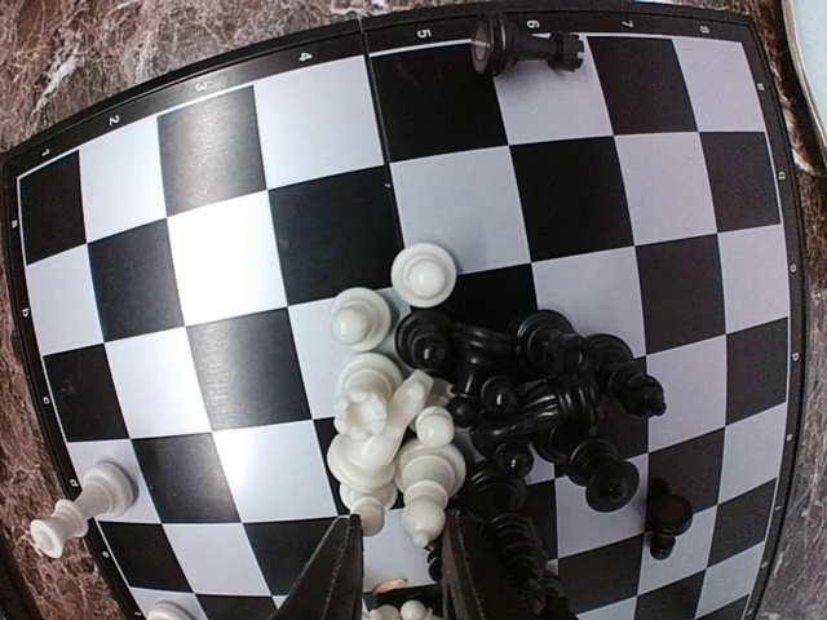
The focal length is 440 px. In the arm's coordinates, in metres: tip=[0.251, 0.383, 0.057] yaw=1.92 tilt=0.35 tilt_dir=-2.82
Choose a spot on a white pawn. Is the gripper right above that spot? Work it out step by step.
White pawn: pixel (423, 270)
Spot straight below the gripper: (403, 535)
Gap right in the picture ≈ 0.005 m
Gap up in the picture ≈ 0.060 m
Picture right, in the arm's axes = (cos(yaw), sin(yaw)) = (cos(1.92), sin(1.92)) = (-0.342, 0.940)
Picture up, in the arm's axes = (-sin(yaw), cos(yaw)) = (-0.940, -0.342)
Move = gap right × picture right + gap up × picture up = 0.005 × (-0.342, 0.940) + 0.060 × (-0.940, -0.342) = (-0.058, -0.016) m
Target = tip + move = (0.251, 0.383) + (-0.058, -0.016) = (0.193, 0.367) m
Distance to move = √((-0.058)² + (-0.016)²) = 0.060 m
Lined up (within 0.02 m)? 0.060 ≥ 0.02, so no
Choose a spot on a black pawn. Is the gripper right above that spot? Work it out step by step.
Black pawn: pixel (667, 510)
Spot straight below the gripper: (403, 535)
Gap right in the picture ≈ 0.082 m
Gap up in the picture ≈ -0.013 m, ignoring height (the point only appears above the landing spot because of the viewpoint)
Picture right, in the arm's axes = (cos(yaw), sin(yaw)) = (cos(1.92), sin(1.92)) = (-0.342, 0.940)
Picture up, in the arm's axes = (-sin(yaw), cos(yaw)) = (-0.940, -0.342)
Move = gap right × picture right + gap up × picture up = 0.082 × (-0.342, 0.940) + (-0.013) × (-0.940, -0.342) = (-0.016, 0.082) m
Target = tip + move = (0.251, 0.383) + (-0.016, 0.082) = (0.235, 0.465) m
Distance to move = √((-0.016)² + 0.082²) = 0.084 m
Lined up (within 0.02 m)? 0.084 ≥ 0.02, so no
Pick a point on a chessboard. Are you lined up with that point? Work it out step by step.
Chessboard: pixel (190, 220)
Spot straight below the gripper: (403, 535)
Gap right in the picture ≈ -0.058 m
Gap up in the picture ≈ 0.075 m
Picture right, in the arm's axes = (cos(yaw), sin(yaw)) = (cos(1.92), sin(1.92)) = (-0.342, 0.940)
Picture up, in the arm's axes = (-sin(yaw), cos(yaw)) = (-0.940, -0.342)
Move = gap right × picture right + gap up × picture up = -0.058 × (-0.342, 0.940) + 0.075 × (-0.940, -0.342) = (-0.051, -0.080) m
Target = tip + move = (0.251, 0.383) + (-0.051, -0.080) = (0.200, 0.303) m
Distance to move = √((-0.051)² + (-0.080)²) = 0.095 m
Lined up (within 0.02 m)? 0.095 ≥ 0.02, so no
